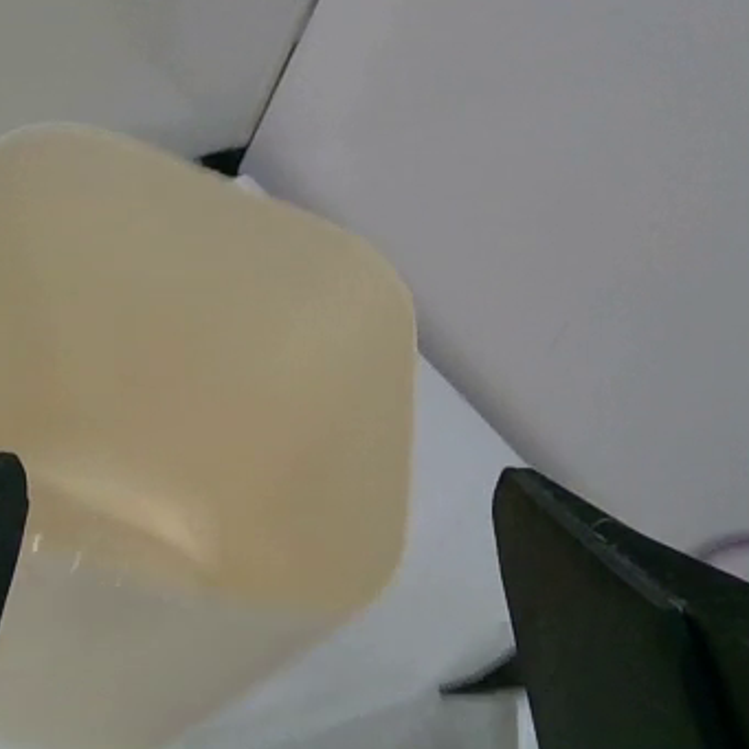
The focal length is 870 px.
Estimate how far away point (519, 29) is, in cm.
64.5
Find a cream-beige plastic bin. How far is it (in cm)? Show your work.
Position in the image: (189, 352)
Endpoints: (14, 738), (245, 192)
Size in pixels = sqrt((245 - 14)^2 + (738 - 192)^2) = 593 px
True size: about 30.8 cm
Distance = focal length * true size / size in pixels = 870 * 30.8 / 593 = 45.2 cm
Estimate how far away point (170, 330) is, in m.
0.475
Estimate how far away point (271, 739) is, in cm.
52.4
